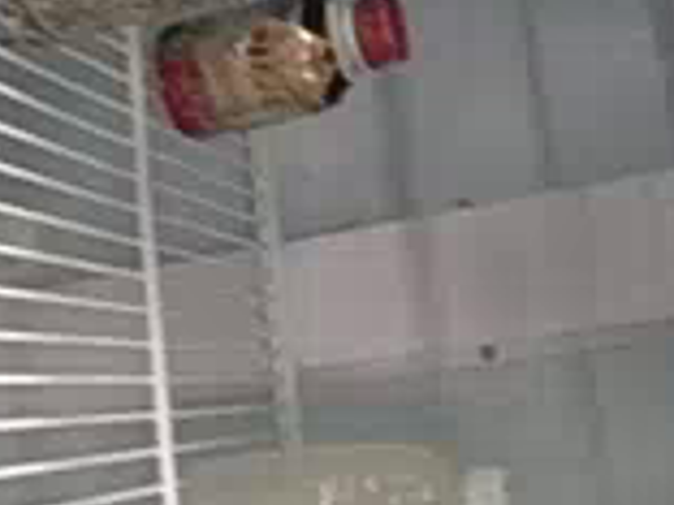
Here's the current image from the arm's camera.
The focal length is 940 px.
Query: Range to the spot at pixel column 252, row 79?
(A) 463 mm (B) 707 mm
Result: A
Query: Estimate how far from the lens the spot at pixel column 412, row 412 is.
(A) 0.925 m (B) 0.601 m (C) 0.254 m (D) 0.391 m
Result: B
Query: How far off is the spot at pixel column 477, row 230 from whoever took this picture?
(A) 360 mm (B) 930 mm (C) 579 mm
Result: C
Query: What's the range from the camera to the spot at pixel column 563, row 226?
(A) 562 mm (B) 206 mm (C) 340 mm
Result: A
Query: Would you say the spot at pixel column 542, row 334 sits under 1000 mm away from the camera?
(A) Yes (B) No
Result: A
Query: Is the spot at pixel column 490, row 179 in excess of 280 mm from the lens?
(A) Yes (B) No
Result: A
